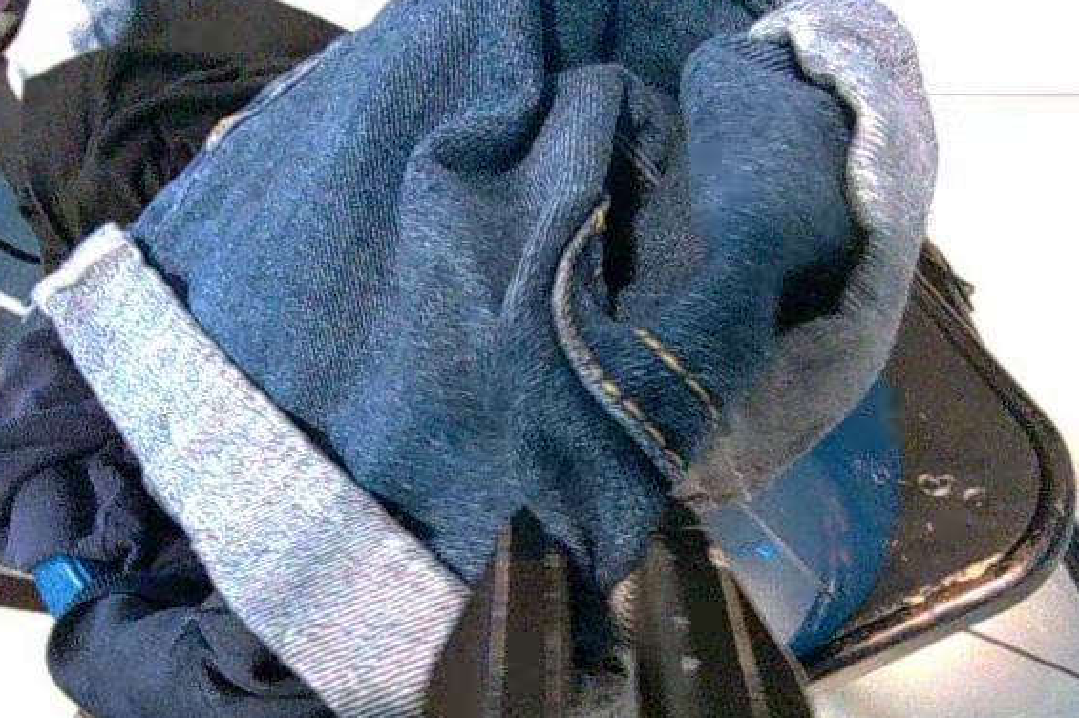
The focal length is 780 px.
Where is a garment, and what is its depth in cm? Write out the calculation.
Location: (421, 304)
Endpoints: (189, 533), (908, 41)
Span in pixels = sqrt((908 - 189)**2 + (533 - 41)**2) = 871 px
Real span ~ 14.7 cm
Distance from the camera = focal length * real span / span in pixels = 780 * 14.7 / 871 = 13.2 cm
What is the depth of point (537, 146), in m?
0.132
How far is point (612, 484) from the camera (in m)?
0.088
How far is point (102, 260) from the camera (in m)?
0.198
